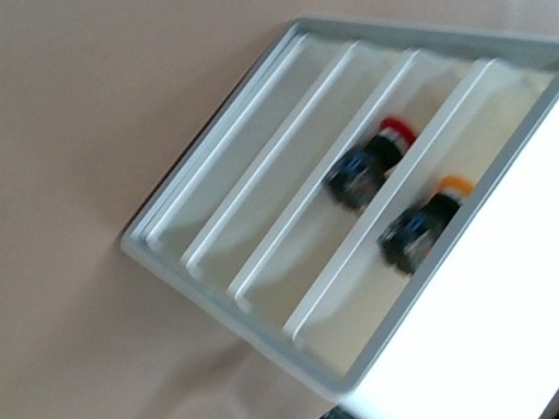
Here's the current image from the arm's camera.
1. How far are the point at x=86, y=220 and the point at x=61, y=241 from each other? In cm, please.
roughly 2.9 cm
2. Estimate the real-world distance between the point at x=238, y=51 and the point at x=488, y=201. In cm, please.
roughly 29.2 cm
3. Give me the depth of the point at x=86, y=220. In cm, please.
roughly 51.4 cm
4. Need the farther of the point at x=189, y=168 and the point at x=488, y=201 from the camera.
the point at x=189, y=168
5. What's the distance to the point at x=238, y=51 from the camera position? In cm, please.
roughly 56.7 cm
